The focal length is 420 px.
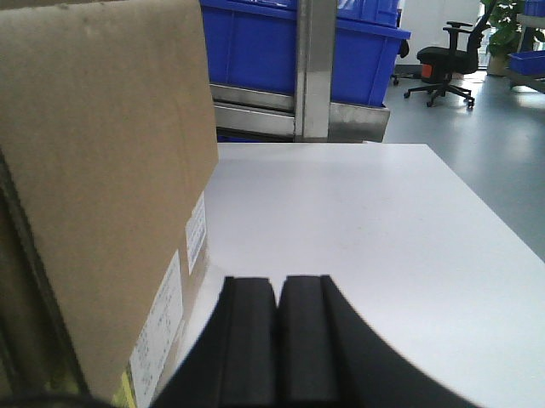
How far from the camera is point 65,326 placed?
0.468 feet

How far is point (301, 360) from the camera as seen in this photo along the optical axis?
78 mm

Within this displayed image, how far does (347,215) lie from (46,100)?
452 millimetres

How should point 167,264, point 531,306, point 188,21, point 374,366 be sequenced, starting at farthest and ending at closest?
point 531,306 > point 188,21 > point 167,264 > point 374,366

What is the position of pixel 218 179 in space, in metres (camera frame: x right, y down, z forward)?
(-0.081, -0.016, 0.640)

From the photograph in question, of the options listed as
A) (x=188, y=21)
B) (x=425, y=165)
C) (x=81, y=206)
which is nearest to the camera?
(x=81, y=206)

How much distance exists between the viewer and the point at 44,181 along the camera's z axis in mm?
129

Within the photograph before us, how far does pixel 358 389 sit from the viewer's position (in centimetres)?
6.3

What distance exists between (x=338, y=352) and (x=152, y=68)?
0.188m

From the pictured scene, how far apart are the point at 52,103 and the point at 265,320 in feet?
0.316

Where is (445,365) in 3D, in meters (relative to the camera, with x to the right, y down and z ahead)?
(0.135, 0.137, 0.331)

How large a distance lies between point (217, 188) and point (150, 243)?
0.393 meters

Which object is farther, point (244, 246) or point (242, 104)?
point (242, 104)

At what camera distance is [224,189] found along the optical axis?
613mm

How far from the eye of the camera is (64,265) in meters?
0.140

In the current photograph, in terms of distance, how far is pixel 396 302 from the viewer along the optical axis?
0.397 meters

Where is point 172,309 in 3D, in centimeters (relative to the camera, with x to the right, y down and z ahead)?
(-7.1, 8.6, 30.2)

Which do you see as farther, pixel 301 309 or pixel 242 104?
pixel 242 104

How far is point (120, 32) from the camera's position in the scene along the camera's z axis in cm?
18.4

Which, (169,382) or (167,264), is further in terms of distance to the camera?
(167,264)

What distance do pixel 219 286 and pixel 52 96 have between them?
307mm

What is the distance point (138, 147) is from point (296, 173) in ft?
1.563

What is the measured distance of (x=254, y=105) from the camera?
0.836m
